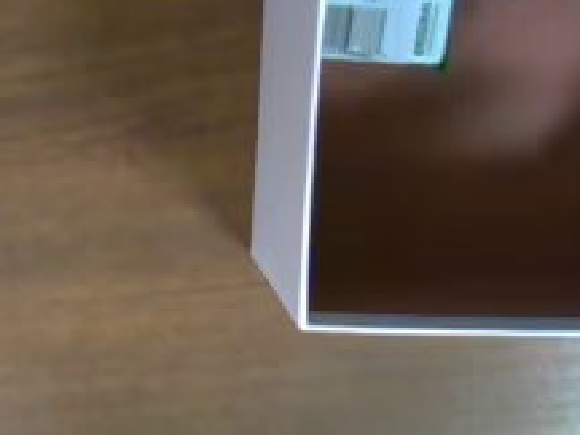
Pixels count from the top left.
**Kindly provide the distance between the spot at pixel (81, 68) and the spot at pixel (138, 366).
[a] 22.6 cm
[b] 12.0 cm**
[b] 12.0 cm

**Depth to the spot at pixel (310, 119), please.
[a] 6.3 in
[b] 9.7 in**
[b] 9.7 in

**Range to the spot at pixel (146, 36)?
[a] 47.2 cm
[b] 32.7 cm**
[b] 32.7 cm

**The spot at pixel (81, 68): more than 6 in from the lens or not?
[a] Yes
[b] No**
[a] Yes

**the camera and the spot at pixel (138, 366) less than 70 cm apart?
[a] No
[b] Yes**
[b] Yes

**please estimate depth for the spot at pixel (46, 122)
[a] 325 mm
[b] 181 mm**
[a] 325 mm

